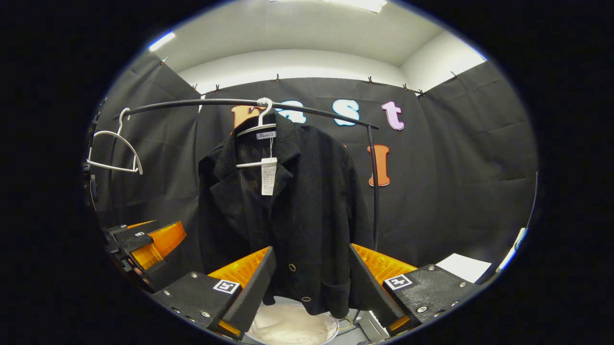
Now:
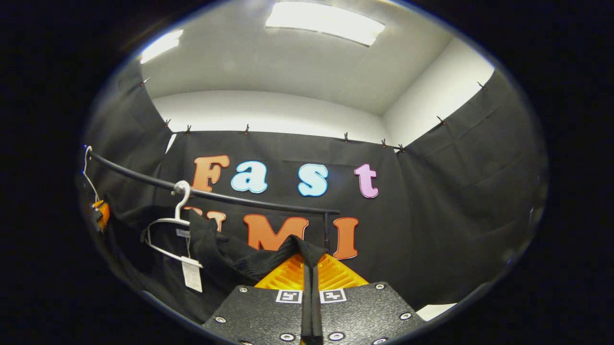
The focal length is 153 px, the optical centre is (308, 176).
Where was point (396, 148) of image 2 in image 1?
[417, 92]
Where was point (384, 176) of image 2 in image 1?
[408, 113]
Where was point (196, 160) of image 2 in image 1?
[234, 109]
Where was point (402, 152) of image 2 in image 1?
[423, 96]
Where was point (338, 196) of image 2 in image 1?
[370, 126]
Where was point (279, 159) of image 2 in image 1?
[313, 97]
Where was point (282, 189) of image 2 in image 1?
[319, 120]
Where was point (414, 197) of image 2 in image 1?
[435, 135]
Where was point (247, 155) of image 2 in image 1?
[282, 97]
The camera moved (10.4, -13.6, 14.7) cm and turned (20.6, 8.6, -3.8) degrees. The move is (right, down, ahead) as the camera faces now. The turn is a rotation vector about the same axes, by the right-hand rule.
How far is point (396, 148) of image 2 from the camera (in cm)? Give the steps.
Match in image 1: (417, 92)
Lens distortion: too large to triangulate
Depth ≈ 122.4 cm
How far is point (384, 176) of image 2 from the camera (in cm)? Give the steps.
Match in image 1: (408, 113)
Lens distortion: too large to triangulate
Depth ≈ 105.3 cm
